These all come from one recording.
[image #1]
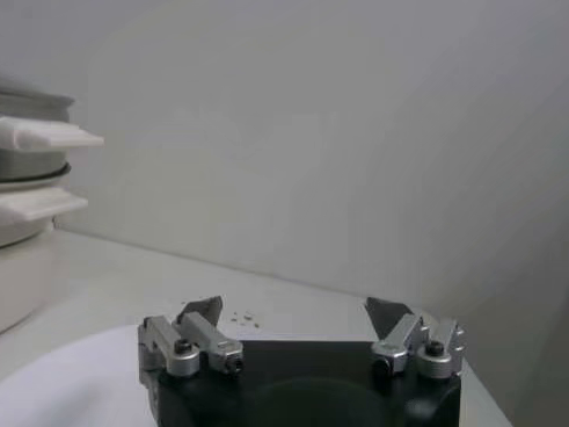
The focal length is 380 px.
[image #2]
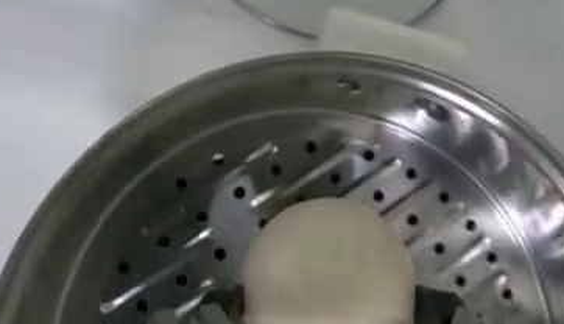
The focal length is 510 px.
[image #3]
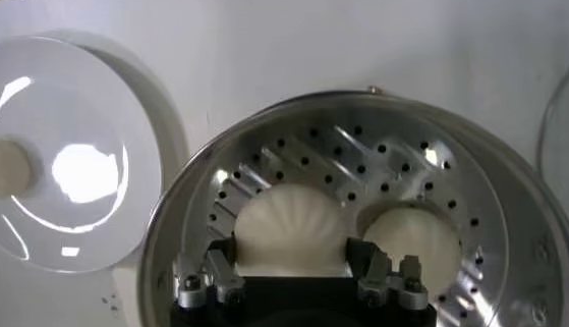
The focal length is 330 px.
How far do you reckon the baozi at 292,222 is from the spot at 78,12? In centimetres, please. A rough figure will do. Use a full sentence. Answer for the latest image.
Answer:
Measured in 3D, the distance from the baozi at 292,222 to the spot at 78,12 is 40 cm.
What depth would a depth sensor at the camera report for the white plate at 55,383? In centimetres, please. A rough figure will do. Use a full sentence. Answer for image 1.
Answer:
The camera sees the white plate at 55,383 at a depth of 28 cm.
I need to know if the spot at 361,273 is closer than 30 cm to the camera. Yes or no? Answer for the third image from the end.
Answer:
no
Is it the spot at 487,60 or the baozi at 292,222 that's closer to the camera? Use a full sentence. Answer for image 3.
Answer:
The spot at 487,60 and the baozi at 292,222 differ in depth, and the closer of them is the baozi at 292,222.
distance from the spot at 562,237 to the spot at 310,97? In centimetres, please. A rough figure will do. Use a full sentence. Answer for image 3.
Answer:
Measured in 3D, the distance from the spot at 562,237 to the spot at 310,97 is 18 cm.
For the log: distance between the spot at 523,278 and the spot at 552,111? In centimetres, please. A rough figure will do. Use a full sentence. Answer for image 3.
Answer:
As the crow flies, the spot at 523,278 to the spot at 552,111 is 24 cm.
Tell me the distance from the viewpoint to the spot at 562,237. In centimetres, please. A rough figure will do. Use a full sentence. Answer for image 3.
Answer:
The spot at 562,237 sits 21 cm from the camera.
